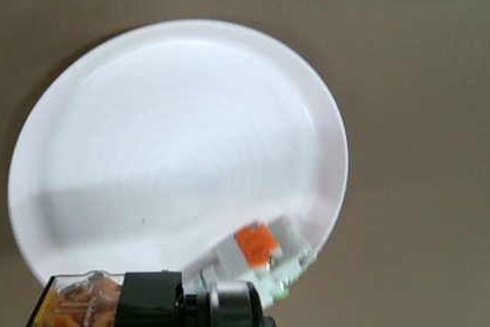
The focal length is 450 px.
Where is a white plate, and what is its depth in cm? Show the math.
Location: (188, 131)
Opposite edges: (11, 160), (344, 130)
Size in pixels = sqrt((344 - 11)**2 + (160 - 130)**2) = 334 px
Actual size ~ 17.4 cm
Distance = focal length * actual size / size in pixels = 450 * 17.4 / 334 = 23.4 cm
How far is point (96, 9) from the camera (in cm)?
21.0
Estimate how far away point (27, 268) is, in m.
0.259
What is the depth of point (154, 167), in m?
0.247
